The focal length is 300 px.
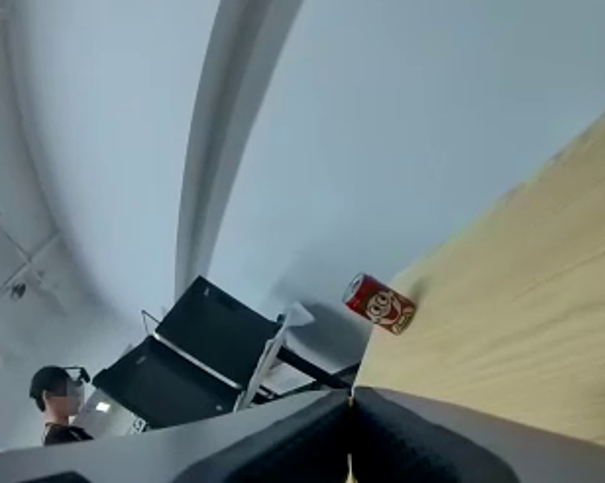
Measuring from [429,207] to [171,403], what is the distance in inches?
44.44

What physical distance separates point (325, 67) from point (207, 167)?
0.730 metres

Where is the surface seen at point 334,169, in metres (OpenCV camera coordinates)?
(0.112, -0.258, 1.040)

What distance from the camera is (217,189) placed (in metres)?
1.396

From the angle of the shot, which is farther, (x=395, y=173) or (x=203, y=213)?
(x=203, y=213)

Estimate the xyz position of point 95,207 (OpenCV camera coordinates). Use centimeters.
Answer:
(-139.3, -22.2, 184.0)

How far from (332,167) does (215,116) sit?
0.512 m

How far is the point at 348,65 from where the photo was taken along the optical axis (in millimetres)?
786

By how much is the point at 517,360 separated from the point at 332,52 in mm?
894

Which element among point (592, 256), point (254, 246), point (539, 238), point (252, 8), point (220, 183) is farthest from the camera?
point (254, 246)

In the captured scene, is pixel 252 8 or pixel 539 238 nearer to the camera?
pixel 539 238

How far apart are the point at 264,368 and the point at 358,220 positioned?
0.748 m

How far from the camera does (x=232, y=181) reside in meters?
1.318

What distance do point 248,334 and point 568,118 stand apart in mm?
1453

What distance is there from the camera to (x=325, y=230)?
1250 mm

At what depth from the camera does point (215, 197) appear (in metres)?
1.438

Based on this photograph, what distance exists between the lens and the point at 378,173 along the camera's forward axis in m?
0.967

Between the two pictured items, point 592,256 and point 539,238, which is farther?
point 539,238

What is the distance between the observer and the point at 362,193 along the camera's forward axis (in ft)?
3.437

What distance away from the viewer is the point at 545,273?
18.6 centimetres

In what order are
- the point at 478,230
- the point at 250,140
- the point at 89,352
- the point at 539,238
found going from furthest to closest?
the point at 89,352
the point at 250,140
the point at 478,230
the point at 539,238

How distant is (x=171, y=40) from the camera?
82.2 cm

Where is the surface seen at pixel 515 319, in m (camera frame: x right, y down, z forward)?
(0.166, 0.063, 0.193)
